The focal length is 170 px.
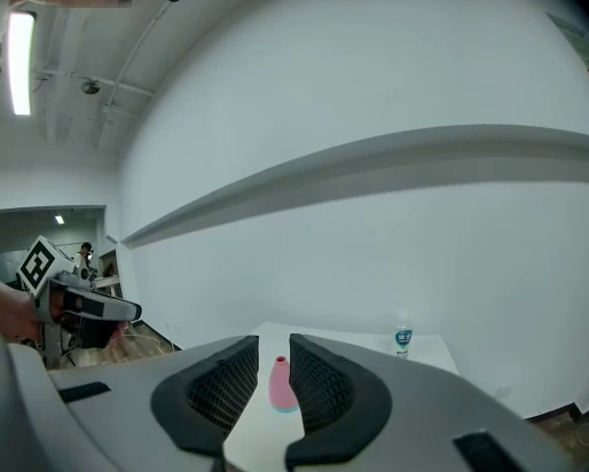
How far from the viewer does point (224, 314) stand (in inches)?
42.61

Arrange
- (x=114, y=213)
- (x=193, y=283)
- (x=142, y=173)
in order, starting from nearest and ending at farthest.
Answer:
(x=193, y=283) → (x=142, y=173) → (x=114, y=213)

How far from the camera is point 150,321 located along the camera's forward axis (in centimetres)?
189.8

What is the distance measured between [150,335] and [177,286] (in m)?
1.460

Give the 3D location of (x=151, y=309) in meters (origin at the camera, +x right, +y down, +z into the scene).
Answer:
(-1.960, 1.013, 1.805)

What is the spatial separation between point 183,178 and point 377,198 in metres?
1.133

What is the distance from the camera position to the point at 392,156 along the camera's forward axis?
0.634 meters

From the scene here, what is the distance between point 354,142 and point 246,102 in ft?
1.940

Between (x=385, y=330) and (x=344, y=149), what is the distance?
731mm

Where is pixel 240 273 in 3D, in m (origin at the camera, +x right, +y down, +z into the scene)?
(-0.326, 0.223, 0.993)

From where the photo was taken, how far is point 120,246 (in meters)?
2.107

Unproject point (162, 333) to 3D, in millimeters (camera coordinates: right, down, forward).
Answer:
(-1736, 1298, 1703)

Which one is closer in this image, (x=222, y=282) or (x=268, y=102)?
(x=268, y=102)

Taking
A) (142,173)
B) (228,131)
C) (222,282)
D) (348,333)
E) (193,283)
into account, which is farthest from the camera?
(142,173)

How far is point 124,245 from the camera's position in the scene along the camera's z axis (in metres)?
2.138

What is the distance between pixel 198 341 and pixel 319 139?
1.757m

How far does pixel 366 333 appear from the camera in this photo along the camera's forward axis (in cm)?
65.0

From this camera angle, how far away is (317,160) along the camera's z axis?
2.261 feet

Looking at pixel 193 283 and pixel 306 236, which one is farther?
pixel 193 283

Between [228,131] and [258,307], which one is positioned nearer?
[228,131]

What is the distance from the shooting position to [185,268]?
129.7 cm

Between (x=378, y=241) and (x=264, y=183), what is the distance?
1.989 ft

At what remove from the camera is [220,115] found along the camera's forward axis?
0.832 m
